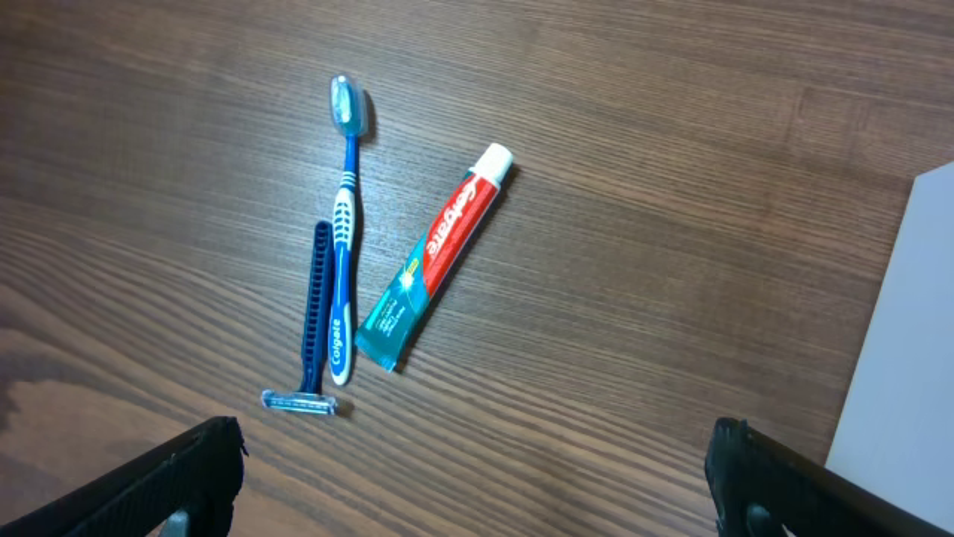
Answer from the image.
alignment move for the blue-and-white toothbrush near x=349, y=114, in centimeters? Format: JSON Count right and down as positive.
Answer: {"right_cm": -7.8, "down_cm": -2.8}
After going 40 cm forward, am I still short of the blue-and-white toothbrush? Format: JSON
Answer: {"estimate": false}
